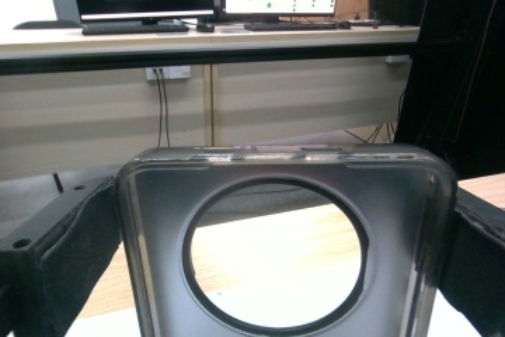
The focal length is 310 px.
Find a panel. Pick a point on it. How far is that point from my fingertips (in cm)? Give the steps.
Where the fingertips would meet: pixel (253, 188), depth ≈ 11.4 cm
Panel: pixel (153, 232), depth ≈ 8.0 cm
Forward = object depth - fingertip depth = 8.0 - 11.4 = -3.4 cm
Right of the fingertips ≈ -2.9 cm
Down from the fingertips ≈ 0.9 cm
Straight-line distance = sqrt(forward^2 + right^2 + down^2) = sqrt((-3.4)^2 + (-2.9)^2 + 0.9^2) = 4.6 cm
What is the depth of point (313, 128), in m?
1.61
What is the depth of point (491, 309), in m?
0.06
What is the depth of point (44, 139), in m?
1.17
